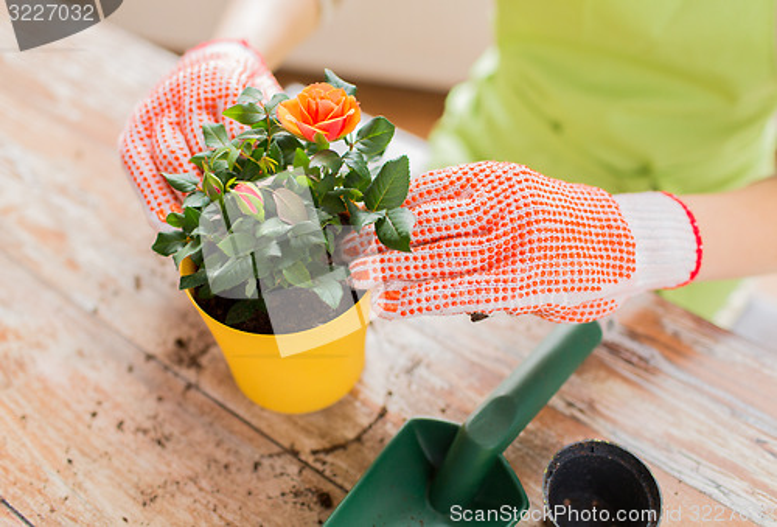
Question: How far is the ribbed glove cuff located at x=662, y=240 from me, looking through this camera?
Options: 0.343 m | 0.569 m | 0.206 m
Answer: 0.569 m

Question: Which lies at the greater depth: the trowel handle or the rose plant?
Options: the rose plant | the trowel handle
Answer: the trowel handle

Question: Estimate depth: the gardening glove located at x=527, y=246.
Options: 0.912 m | 2.687 m | 0.532 m | 1.566 m
Answer: 0.532 m

Question: Is the point at x=437, y=386 nearer to the camera than the point at x=199, y=223, or the other way round?
Options: the point at x=437, y=386 | the point at x=199, y=223
Answer: the point at x=199, y=223

